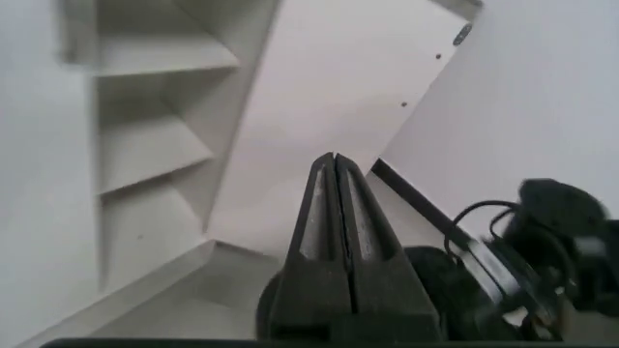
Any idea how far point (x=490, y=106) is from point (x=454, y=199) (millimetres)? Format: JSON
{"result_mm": 317}

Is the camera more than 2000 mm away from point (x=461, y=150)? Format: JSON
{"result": false}

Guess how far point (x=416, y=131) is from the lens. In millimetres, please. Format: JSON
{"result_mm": 1035}

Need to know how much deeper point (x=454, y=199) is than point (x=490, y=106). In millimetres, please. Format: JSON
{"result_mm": 155}

